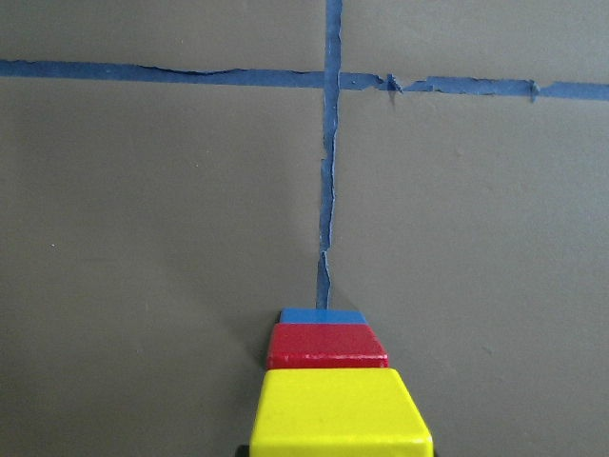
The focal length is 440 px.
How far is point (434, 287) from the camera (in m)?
0.281
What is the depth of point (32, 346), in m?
0.276
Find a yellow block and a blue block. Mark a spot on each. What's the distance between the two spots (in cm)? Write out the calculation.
Yellow block: pixel (290, 418), depth ≈ 14.9 cm
Blue block: pixel (290, 314), depth ≈ 26.3 cm
Gap across the image ≈ 1.4 cm
Depth gap = 26.3 - 14.9 = 11.4 cm
Total distance = √(gap across the image² + depth gap²) = √(1.4² + 11.4²) = 11.5 cm
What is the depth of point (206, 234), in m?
0.275
